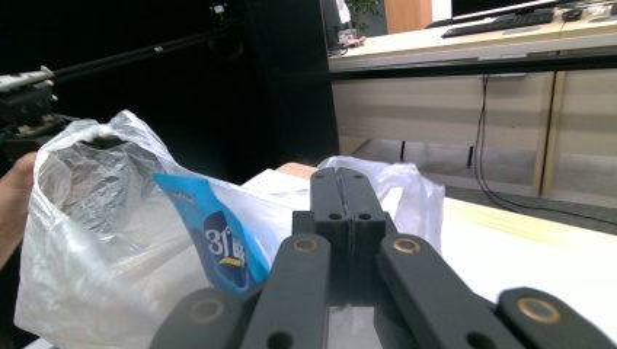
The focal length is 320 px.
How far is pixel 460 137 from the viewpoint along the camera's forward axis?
5.017 ft

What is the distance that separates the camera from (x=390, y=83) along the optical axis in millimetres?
1615

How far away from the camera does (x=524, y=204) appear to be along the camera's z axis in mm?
1441

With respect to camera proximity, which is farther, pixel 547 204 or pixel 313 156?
pixel 313 156

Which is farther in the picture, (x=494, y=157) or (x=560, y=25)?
(x=494, y=157)

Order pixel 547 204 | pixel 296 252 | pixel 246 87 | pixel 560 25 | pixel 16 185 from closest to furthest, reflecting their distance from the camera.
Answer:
pixel 296 252
pixel 16 185
pixel 560 25
pixel 547 204
pixel 246 87

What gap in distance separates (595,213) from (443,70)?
0.910m

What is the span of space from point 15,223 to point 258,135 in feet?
5.016

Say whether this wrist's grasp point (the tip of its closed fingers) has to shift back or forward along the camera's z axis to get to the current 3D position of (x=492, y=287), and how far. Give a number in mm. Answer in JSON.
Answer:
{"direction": "forward", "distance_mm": 277}

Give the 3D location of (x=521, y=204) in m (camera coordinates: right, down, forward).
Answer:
(0.982, 0.140, 1.445)

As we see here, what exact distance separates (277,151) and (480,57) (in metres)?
1.123

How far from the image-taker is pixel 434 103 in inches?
60.15

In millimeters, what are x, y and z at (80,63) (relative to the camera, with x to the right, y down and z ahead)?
(-852, -416, 1176)

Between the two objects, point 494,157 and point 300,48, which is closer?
point 300,48

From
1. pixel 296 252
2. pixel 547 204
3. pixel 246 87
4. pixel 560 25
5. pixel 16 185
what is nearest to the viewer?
pixel 296 252

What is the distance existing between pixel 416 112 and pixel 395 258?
1662 millimetres

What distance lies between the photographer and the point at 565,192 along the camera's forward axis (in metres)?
1.434

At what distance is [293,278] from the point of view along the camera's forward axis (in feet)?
0.197

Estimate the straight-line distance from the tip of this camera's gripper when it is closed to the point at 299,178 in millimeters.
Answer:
658

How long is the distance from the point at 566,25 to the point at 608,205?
76.2 cm

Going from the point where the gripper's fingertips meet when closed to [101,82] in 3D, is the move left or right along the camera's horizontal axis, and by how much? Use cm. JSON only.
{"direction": "left", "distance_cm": 82.2}

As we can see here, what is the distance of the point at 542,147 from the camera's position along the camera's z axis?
1358 millimetres

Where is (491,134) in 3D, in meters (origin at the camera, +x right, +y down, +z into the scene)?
(0.844, -0.182, 1.453)

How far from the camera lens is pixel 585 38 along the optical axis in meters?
1.076

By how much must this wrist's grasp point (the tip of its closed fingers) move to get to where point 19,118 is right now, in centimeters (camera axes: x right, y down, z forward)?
(-31.1, -6.5, 21.6)

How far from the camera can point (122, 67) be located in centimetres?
128.3

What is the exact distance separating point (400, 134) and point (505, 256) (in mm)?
1369
